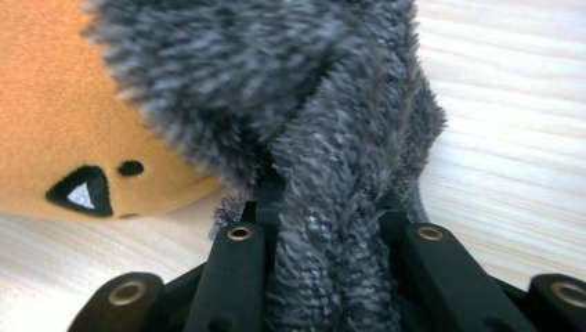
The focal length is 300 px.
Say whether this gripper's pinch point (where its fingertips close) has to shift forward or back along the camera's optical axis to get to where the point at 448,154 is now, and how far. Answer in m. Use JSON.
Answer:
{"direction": "forward", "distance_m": 0.022}

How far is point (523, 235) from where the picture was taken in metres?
0.120

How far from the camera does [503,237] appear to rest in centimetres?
12.1

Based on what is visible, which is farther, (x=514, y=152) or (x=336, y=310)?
(x=514, y=152)

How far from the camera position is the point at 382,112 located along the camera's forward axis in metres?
0.078

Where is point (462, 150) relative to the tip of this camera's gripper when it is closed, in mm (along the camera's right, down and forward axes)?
(68, -14, 22)

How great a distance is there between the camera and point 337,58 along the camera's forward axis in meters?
0.072

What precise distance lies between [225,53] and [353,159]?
1.50 inches

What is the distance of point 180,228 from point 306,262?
0.091 m

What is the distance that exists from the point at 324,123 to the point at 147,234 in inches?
4.32

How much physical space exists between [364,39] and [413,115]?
0.106 ft

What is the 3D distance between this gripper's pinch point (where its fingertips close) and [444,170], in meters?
0.062

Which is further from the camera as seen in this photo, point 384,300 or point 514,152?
point 514,152

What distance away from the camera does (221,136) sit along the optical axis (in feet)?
0.264

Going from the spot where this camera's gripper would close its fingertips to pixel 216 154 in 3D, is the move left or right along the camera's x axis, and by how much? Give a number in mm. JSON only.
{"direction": "left", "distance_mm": 29}

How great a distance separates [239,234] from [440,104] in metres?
0.118

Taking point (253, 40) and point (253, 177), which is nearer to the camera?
point (253, 40)

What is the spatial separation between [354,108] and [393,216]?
1.13 inches

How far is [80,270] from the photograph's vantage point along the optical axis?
0.453ft

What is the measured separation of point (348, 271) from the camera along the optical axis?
7.0 centimetres

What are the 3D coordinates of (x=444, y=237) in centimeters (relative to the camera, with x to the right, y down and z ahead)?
(3.5, 1.7, 6.9)

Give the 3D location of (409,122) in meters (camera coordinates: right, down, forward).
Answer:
(0.036, -0.013, 0.093)

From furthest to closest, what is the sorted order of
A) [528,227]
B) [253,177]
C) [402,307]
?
[528,227] → [253,177] → [402,307]

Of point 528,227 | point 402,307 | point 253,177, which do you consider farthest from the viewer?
point 528,227

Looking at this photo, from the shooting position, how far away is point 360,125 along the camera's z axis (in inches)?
2.89

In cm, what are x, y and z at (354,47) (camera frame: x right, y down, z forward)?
(1.5, -2.8, 7.1)

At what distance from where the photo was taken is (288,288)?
6.6 cm
